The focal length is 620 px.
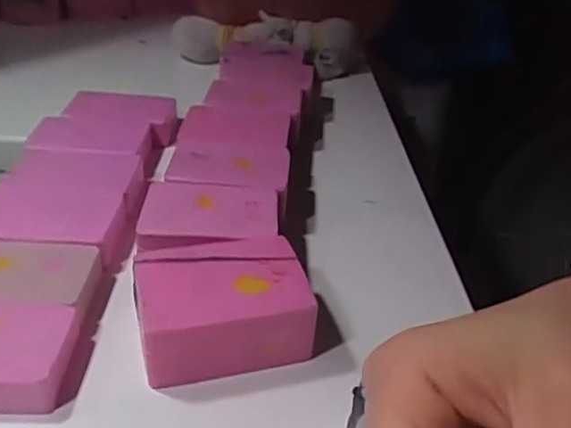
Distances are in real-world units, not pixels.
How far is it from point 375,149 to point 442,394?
0.334m

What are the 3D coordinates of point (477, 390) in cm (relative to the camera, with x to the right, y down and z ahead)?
(4.3, 3.9, 13.7)

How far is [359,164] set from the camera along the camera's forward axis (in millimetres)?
429

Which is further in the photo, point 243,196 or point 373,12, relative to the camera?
point 373,12

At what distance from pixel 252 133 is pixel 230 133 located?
0.014 metres

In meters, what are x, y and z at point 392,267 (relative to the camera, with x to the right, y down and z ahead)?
(0.060, 0.030, 0.348)

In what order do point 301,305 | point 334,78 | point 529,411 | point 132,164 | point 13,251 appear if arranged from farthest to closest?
point 334,78, point 132,164, point 13,251, point 301,305, point 529,411

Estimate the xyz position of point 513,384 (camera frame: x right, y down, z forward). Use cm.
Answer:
(5.0, 3.7, 13.5)

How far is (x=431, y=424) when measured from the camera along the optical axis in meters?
0.133

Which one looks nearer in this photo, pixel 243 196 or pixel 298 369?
pixel 298 369

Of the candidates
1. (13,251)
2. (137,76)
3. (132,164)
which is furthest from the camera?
(137,76)

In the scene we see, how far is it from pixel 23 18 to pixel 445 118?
0.480 m

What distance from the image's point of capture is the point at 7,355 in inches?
10.00

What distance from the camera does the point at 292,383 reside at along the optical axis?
0.891ft

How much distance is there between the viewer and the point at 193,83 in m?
0.591

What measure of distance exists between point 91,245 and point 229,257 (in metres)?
0.076

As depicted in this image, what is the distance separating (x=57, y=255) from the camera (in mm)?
308

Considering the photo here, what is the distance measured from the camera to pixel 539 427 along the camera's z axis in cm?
12.7

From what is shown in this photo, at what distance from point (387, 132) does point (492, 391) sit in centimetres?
35.7

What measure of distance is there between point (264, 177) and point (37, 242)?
0.408 feet

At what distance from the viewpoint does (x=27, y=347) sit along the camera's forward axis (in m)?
0.257

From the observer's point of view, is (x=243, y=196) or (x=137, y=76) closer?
(x=243, y=196)

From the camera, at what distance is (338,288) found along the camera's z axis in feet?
1.091
